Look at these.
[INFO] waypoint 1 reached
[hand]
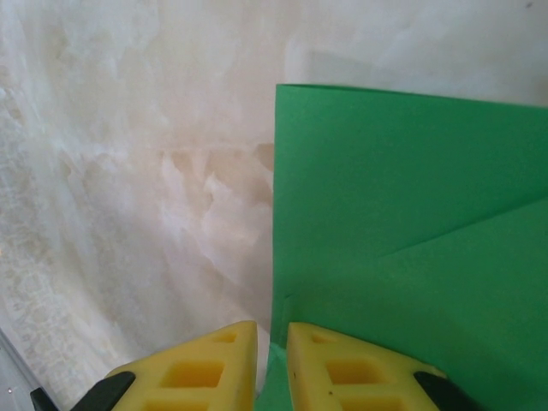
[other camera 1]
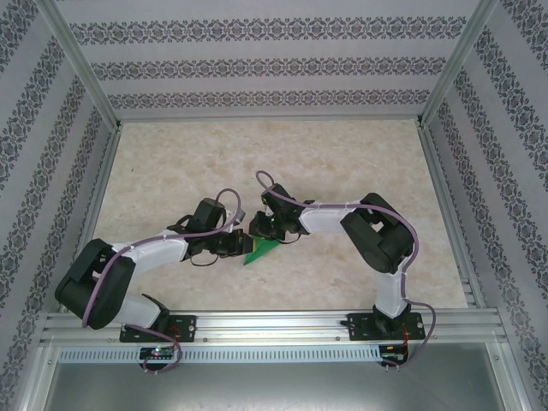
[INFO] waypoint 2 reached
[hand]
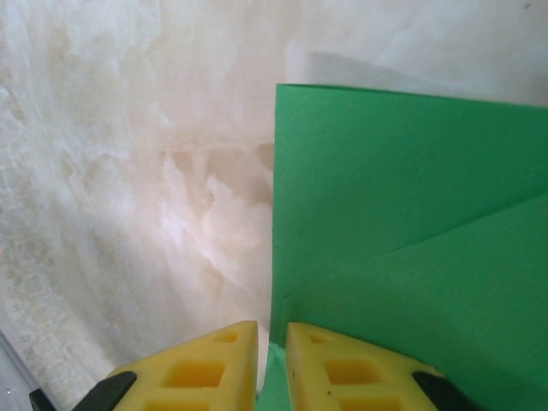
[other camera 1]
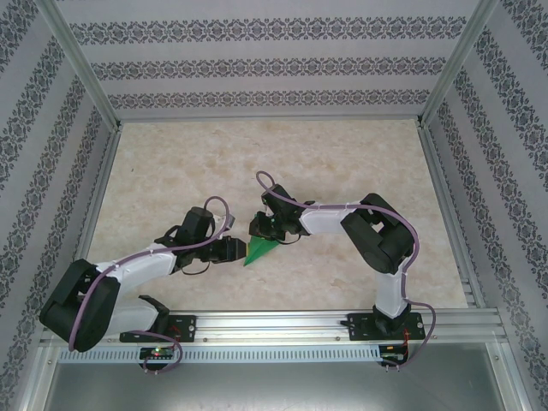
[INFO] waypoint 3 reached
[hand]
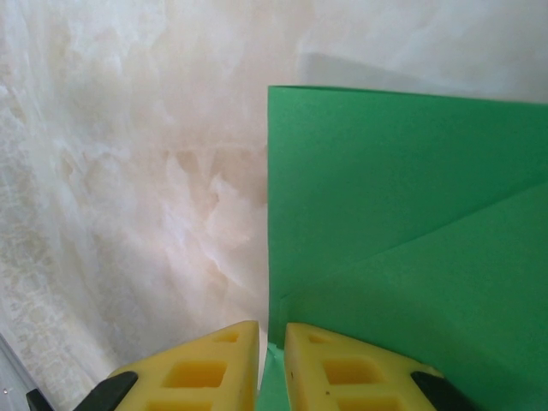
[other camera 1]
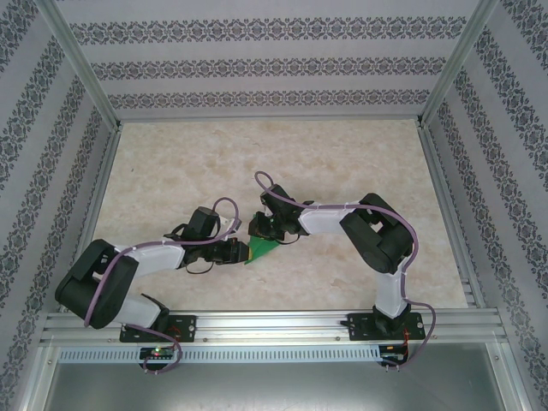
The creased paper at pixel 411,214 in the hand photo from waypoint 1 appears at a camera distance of 6.2 cm.
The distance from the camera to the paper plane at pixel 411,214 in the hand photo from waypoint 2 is 6.2 cm.
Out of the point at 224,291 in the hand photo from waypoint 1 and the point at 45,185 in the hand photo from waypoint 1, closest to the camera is the point at 224,291 in the hand photo from waypoint 1.
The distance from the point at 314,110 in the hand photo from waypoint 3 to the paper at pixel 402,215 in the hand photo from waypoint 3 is 2.7 cm.
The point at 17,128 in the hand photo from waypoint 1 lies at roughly 19.1 cm from the camera.
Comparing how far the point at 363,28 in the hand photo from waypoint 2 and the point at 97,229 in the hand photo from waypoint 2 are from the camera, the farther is the point at 97,229 in the hand photo from waypoint 2.
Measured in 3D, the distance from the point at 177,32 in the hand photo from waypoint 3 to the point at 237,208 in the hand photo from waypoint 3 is 5.1 cm.
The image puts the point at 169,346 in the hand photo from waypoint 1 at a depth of 14.1 cm.
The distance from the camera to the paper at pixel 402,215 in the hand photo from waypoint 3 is 6.3 cm.
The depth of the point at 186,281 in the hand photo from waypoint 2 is 11.9 cm.
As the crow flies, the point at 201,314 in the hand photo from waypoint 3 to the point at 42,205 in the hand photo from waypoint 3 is 14.4 cm.
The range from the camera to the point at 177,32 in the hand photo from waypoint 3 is 9.1 cm.
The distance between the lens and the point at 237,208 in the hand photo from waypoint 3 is 9.3 cm.
